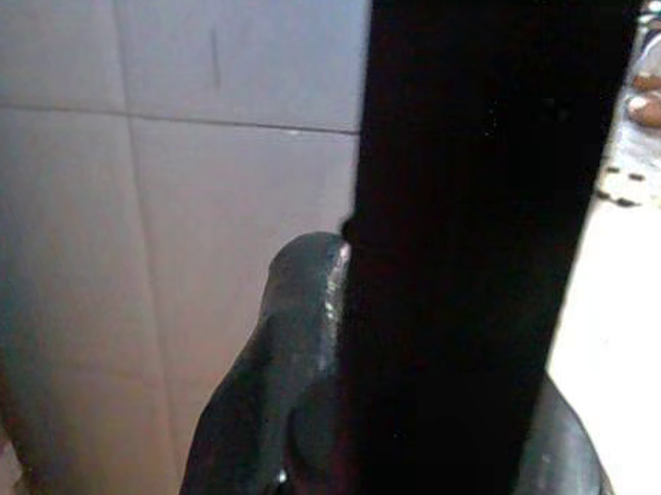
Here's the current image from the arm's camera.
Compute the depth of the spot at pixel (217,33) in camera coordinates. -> approximately 0.366 metres
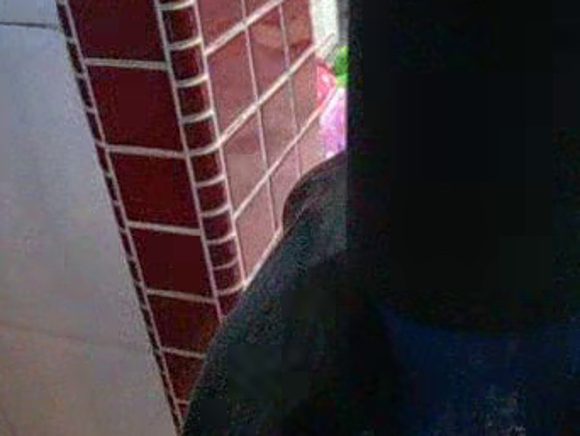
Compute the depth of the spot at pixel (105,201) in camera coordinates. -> approximately 0.413 metres
